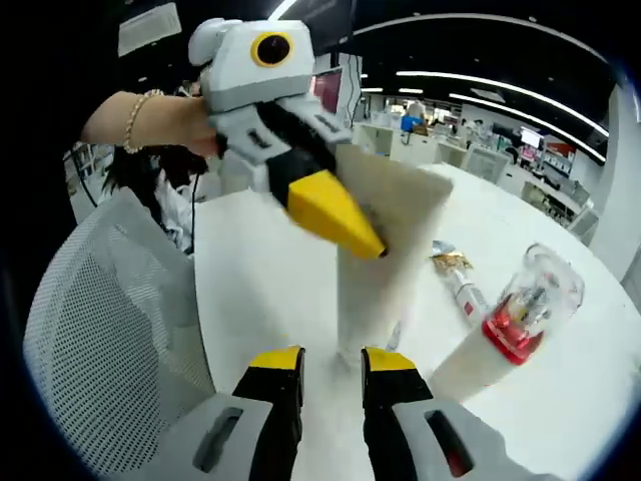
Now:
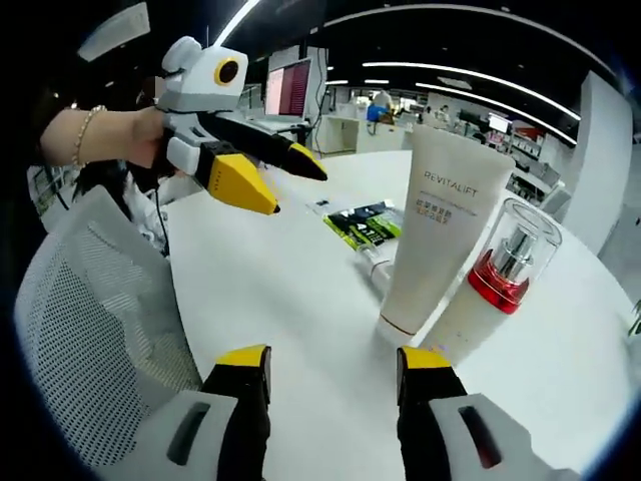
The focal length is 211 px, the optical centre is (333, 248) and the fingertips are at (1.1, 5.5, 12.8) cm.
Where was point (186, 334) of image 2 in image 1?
[203, 338]
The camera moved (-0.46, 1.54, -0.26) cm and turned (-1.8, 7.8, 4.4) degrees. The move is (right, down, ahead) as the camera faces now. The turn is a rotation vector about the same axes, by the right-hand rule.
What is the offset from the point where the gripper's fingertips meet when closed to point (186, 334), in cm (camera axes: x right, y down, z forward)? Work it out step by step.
Match in image 1: (203, 338)
Lens distortion: too large to triangulate
Depth by eye ≈ 17.8 cm
Right of the camera ≈ -16.4 cm
Down from the camera ≈ 9.5 cm
Offset = (right, down, depth) - fingertips = (-16.4, 9.5, 17.8) - (1.1, 5.5, 12.8) = (-17.5, 4.0, 5.0) cm
Is that point where the fingertips would close? no
